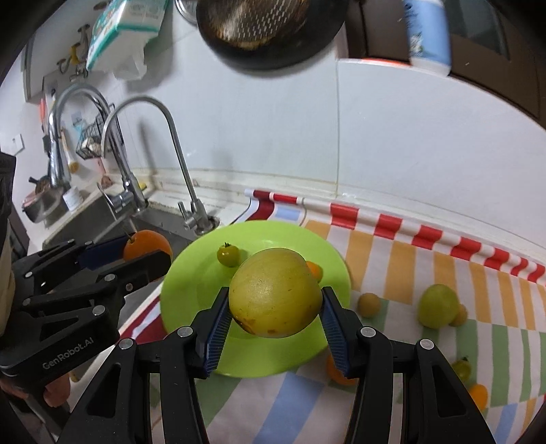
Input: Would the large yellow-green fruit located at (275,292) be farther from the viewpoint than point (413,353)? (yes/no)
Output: yes
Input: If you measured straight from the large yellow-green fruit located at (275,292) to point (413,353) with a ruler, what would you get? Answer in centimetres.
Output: about 7 cm
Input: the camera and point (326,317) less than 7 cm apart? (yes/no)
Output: no
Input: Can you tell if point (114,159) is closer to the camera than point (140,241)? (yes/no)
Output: no
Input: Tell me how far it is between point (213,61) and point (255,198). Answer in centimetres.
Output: about 26 cm
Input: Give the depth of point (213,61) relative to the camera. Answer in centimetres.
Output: about 25 cm
